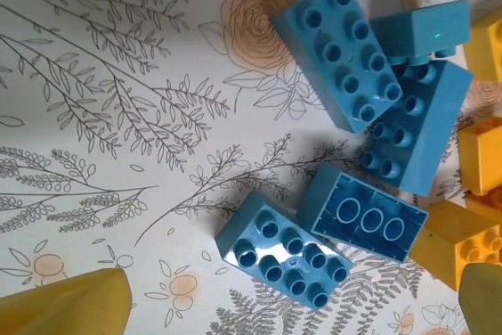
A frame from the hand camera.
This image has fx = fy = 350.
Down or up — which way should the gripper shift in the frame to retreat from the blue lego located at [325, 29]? Down.
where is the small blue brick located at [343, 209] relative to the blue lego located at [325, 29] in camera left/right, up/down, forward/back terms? Right by 0.01 m, then down by 0.08 m, then forward by 0.03 m.
